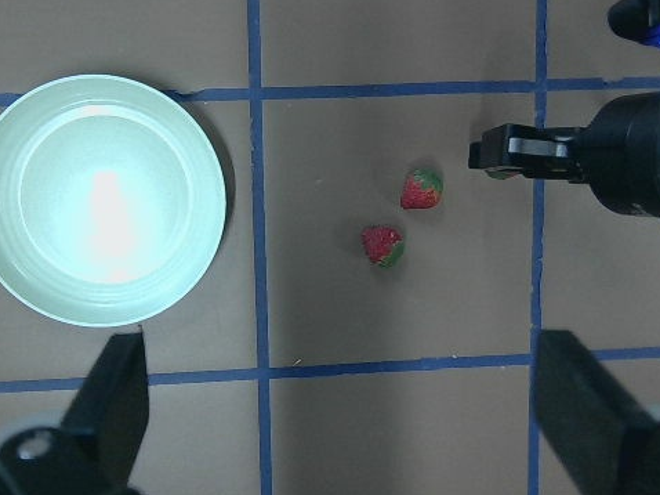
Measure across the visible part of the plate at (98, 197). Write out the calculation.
True span ~ 19.5 cm
Edges: (97, 75), (97, 325)
Span in the image = 325 - 75 = 250 px
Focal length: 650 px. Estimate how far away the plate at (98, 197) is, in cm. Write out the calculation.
Depth = focal length * true span / span in the image = 650 * 19.5 / 250 = 50.7 cm
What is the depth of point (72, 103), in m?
0.502
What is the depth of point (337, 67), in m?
0.526
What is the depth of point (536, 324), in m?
0.561
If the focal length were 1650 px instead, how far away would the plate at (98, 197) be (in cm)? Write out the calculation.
Depth = focal length * true span / span in the image = 1650 * 19.5 / 250 = 128.7 cm
